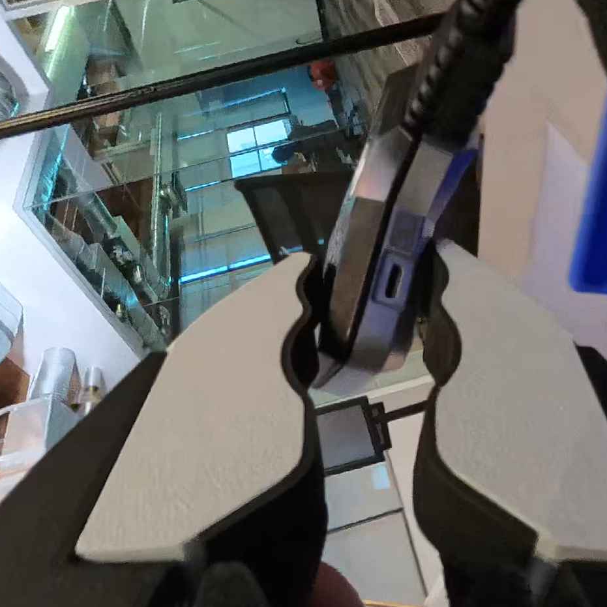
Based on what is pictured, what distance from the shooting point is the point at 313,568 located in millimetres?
92

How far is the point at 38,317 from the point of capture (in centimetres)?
374.0

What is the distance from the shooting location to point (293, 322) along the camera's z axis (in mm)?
101

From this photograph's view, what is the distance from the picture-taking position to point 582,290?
0.538 ft

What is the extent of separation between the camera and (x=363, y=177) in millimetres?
108

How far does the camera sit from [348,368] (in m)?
0.110

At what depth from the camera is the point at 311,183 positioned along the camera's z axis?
93.9 centimetres

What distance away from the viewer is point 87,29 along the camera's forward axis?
5046 mm

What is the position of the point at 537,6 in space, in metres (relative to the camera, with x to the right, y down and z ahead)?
(0.161, -0.201, 0.333)

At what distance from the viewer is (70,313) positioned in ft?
12.383

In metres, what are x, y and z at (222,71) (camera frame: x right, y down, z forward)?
(-0.211, -0.658, 1.522)
